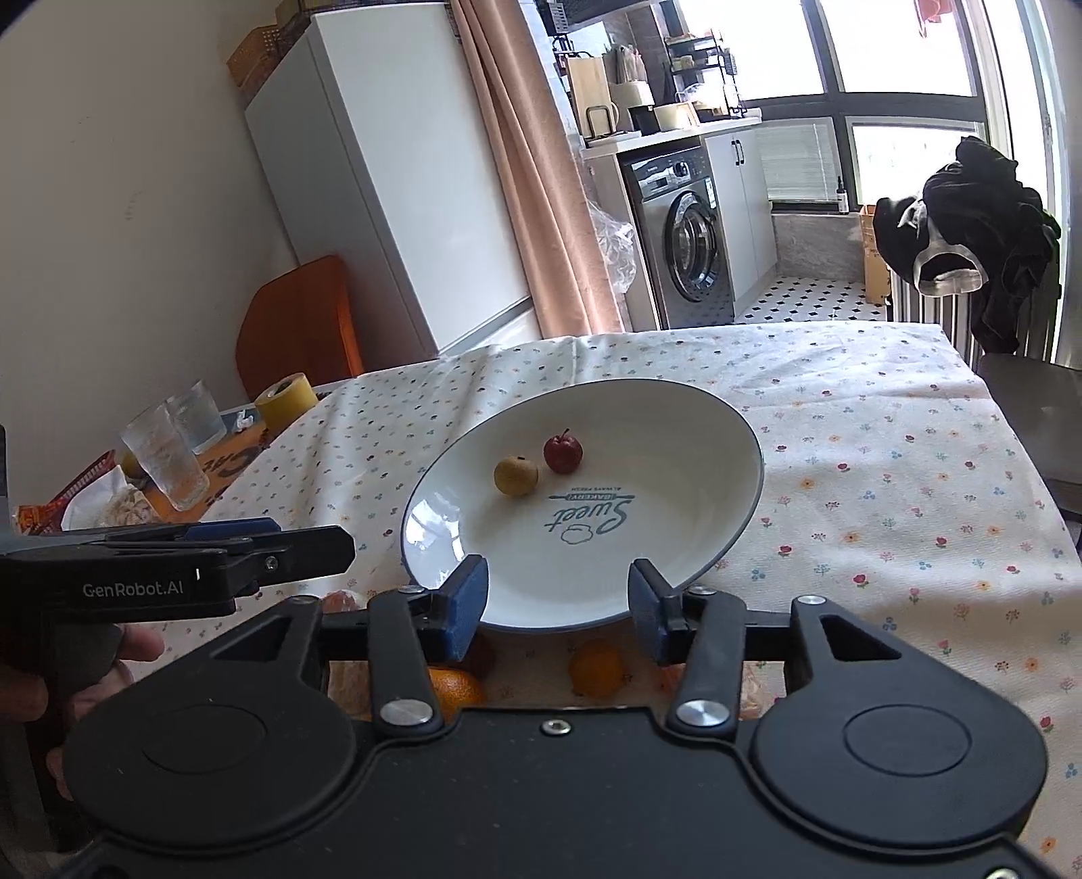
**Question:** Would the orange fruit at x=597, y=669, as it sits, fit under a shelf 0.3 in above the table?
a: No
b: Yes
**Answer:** a: No

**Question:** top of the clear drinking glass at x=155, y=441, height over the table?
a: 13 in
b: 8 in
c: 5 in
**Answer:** c: 5 in

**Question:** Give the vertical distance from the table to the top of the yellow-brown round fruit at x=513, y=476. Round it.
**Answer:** 1 in

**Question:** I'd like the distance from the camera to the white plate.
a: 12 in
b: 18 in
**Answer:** a: 12 in

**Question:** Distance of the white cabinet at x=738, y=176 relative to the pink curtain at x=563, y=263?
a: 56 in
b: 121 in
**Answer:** a: 56 in

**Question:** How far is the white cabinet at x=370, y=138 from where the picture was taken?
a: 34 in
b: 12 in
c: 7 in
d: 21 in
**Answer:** a: 34 in

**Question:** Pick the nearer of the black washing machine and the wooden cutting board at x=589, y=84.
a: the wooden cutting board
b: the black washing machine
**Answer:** a: the wooden cutting board

